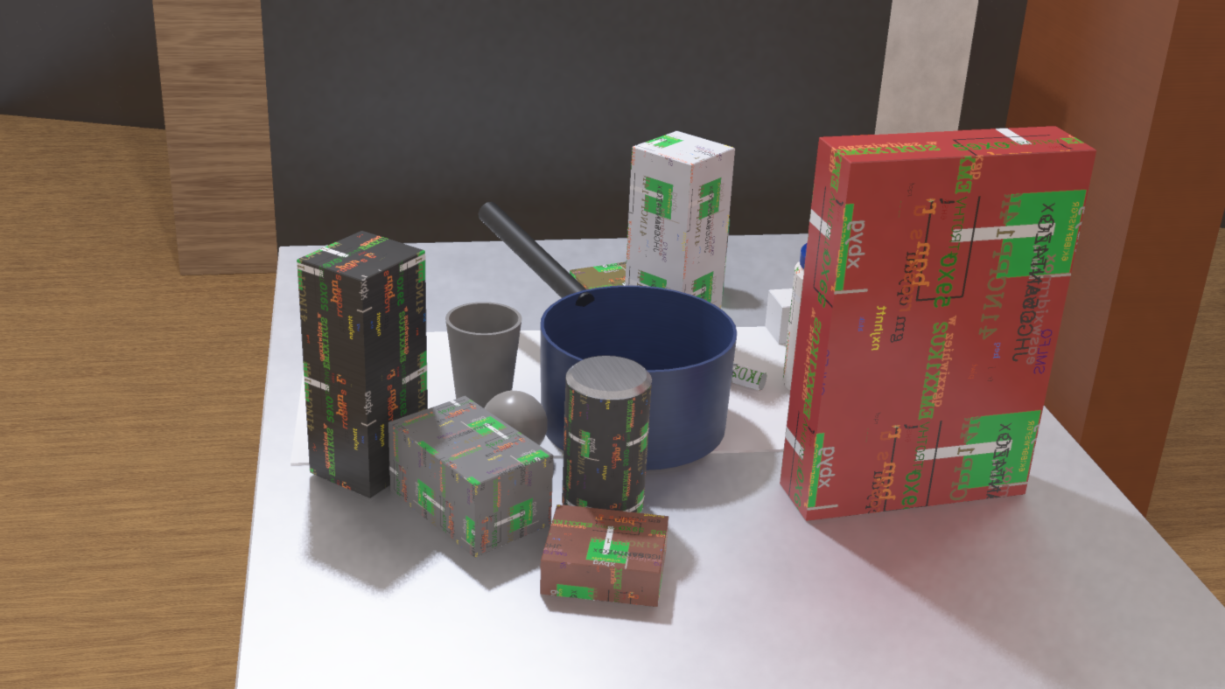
Does the camera see the cup at (483, 352) from a shorter distance than the box at (605, 555)? Answer yes or no.
no

Does the camera see the point at (1063, 321) from a shorter distance than the point at (290, 497)? Answer yes or no.
no

How far is the point at (585, 435) from me, looking through this camera? A rough figure will do. Say it as you would aloud.
one hundred eight centimetres

What's the depth to the point at (1059, 242)? A rough figure will do. Say it as you would aloud.
one hundred eight centimetres

What distance separates the point at (874, 492) from the camera? A rough figure will do. Say it as you would aloud.
one hundred fourteen centimetres

What's the 3D distance the box at (605, 555) to the point at (585, 435)? A rough figure will do. Say it as you would aloud.
ten centimetres

